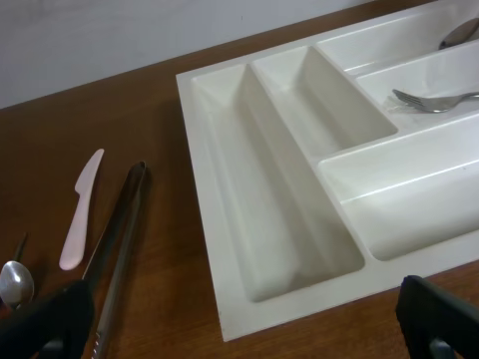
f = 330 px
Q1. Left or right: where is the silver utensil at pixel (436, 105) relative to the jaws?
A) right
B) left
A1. A

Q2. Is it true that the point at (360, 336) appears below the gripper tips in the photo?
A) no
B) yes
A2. B

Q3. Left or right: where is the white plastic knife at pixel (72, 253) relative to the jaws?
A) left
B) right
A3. A

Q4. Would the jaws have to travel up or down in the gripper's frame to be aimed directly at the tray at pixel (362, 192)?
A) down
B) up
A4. A

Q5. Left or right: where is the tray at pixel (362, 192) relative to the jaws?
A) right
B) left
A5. A

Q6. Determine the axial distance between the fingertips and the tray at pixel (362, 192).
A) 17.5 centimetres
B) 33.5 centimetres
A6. A

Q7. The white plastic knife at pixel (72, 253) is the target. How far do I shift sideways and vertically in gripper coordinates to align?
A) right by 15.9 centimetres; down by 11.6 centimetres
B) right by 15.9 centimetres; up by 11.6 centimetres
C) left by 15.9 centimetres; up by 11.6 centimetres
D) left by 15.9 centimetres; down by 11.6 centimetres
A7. D

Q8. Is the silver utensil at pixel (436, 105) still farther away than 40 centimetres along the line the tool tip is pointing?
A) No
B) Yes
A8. A

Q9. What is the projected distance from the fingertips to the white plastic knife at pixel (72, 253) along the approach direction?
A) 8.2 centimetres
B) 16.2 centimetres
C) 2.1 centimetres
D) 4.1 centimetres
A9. B

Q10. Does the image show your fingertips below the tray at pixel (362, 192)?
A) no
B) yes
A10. B

